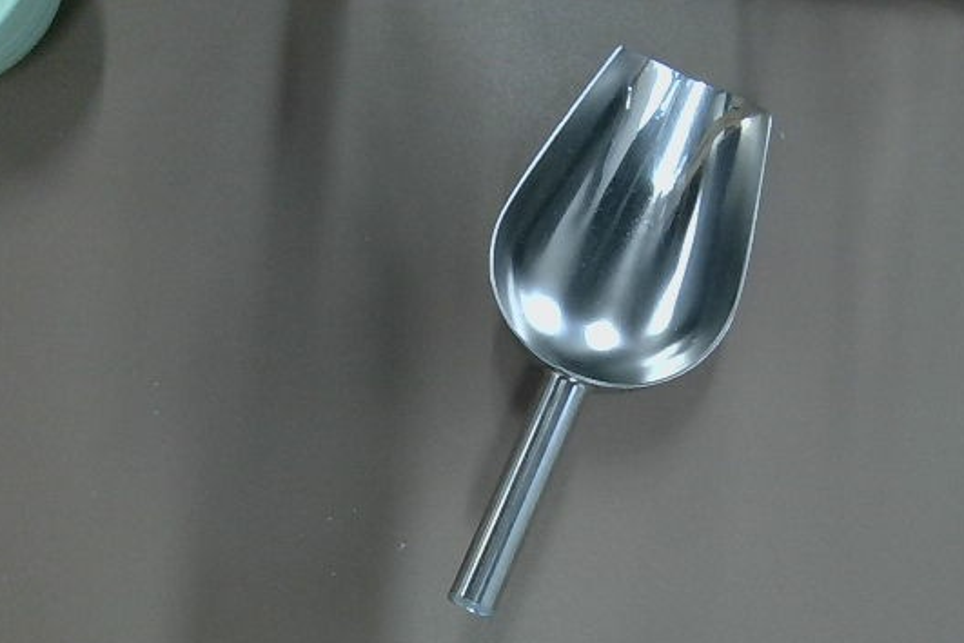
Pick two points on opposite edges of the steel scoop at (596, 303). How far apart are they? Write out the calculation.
Physical size ≈ 23.2 cm
Edges: (450, 598), (707, 83)
Apparent size = √((707 − 450)² + (598 − 83)²) = 576 px
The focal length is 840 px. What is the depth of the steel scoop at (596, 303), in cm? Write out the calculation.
Depth = focal length × physical size / apparent size = 840 × 23.2 / 576 = 33.8 cm
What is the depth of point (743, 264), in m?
0.331
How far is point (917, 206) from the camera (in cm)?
36.0
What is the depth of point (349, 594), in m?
0.363
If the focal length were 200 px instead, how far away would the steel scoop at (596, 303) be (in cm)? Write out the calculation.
Depth = focal length × physical size / apparent size = 200 × 23.2 / 576 = 8.1 cm
